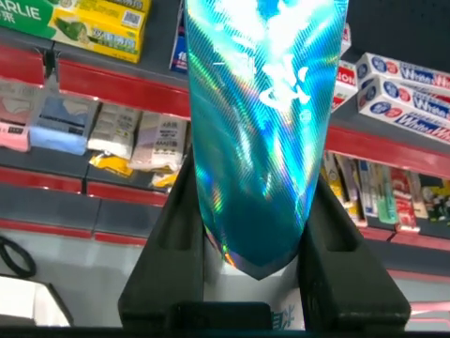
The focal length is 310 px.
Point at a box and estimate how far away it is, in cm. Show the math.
Pixel: (397, 104)
Edges: (421, 134), (434, 97)
Size in the image = √((434 − 421)² + (134 − 97)²) = 39 px
Real size ≈ 5.6 cm
Distance from the camera = focal length × real size ÷ size in the image = 310 × 5.6 ÷ 39 = 44.5 cm
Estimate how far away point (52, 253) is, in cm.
110.5
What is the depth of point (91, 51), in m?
0.35
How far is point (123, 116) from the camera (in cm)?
75.6
